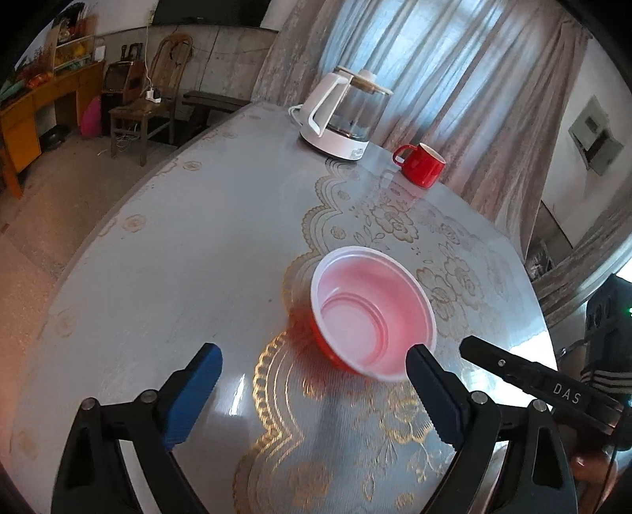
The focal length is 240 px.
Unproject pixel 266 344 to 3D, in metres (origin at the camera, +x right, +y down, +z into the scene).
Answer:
(-0.037, 0.054, 0.184)

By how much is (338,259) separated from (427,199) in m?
0.412

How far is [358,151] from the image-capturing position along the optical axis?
406 millimetres

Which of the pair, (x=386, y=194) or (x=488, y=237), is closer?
(x=386, y=194)

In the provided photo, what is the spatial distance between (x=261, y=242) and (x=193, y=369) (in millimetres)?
169

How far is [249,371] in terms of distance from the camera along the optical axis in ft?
0.546

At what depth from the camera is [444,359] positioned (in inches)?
9.59

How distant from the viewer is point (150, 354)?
0.466 feet

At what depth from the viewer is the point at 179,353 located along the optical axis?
0.152 m

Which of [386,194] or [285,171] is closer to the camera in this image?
[285,171]

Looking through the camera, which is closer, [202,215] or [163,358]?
[163,358]

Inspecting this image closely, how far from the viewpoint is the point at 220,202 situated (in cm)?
25.1

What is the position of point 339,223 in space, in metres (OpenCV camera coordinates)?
(0.033, -0.067, 0.306)

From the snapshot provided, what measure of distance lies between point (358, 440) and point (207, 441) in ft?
0.381

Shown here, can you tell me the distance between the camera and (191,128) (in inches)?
54.82

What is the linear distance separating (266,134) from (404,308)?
382 millimetres

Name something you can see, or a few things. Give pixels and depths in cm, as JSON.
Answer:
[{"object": "red mug", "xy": [420, 164], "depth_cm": 47.6}, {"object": "kettle", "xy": [343, 115], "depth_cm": 35.4}, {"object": "table", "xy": [178, 276], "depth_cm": 18.5}]

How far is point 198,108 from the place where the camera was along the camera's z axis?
123.5 centimetres
